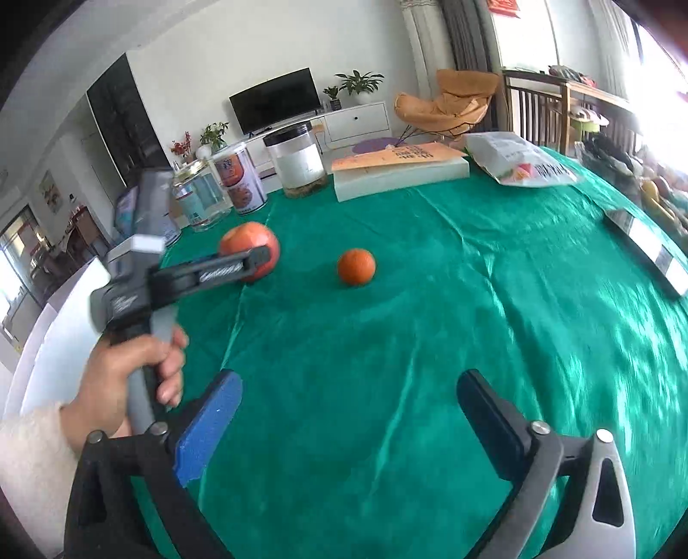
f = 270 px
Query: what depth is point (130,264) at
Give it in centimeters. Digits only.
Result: 12.4
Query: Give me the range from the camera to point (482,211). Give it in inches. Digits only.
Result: 11.0
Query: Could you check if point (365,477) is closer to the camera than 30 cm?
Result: yes
